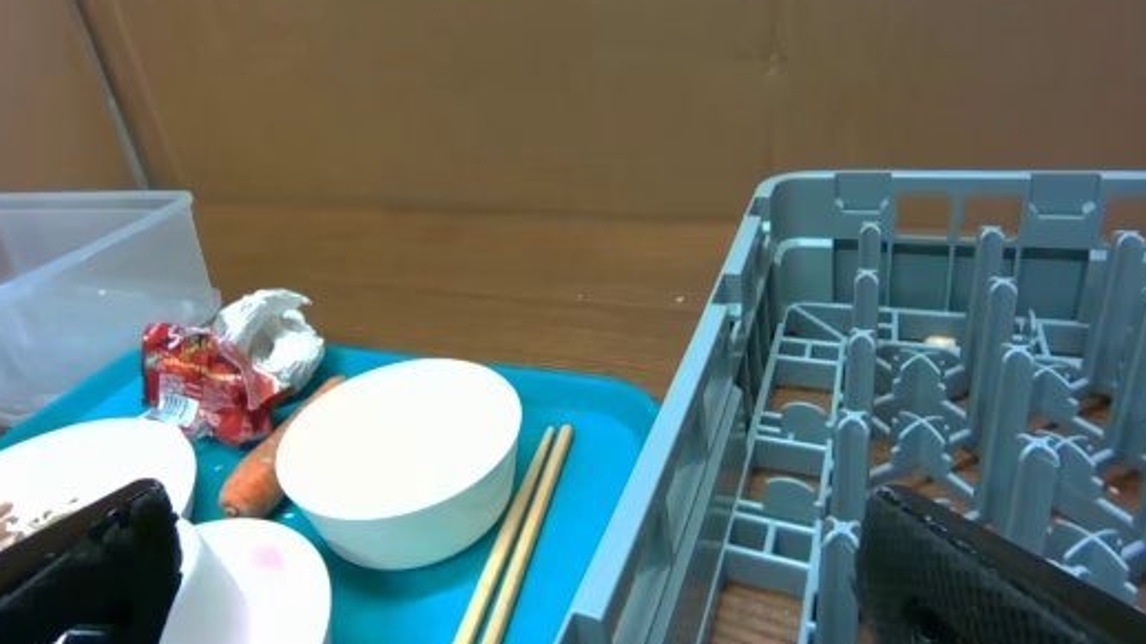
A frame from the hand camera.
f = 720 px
(1) If the small orange carrot @ <248, 496> had to go to where the white bowl @ <397, 456> is, what would the move be in the camera's left/right, up/down and forward/back directions? Round it.
Solution: 8 centimetres right, 2 centimetres up, 1 centimetre back
(2) To bring the red shiny snack wrapper to the white bowl @ <397, 456>, should the robot move it toward the left or the right side of the image?
Solution: right
(3) Is the white bowl @ <397, 456> narrow enough to fit between gripper fingers opened all the way to 8 centimetres? True or false?
Solution: false
(4) Against the small orange carrot, is the red shiny snack wrapper down or up in the picture?
Solution: up
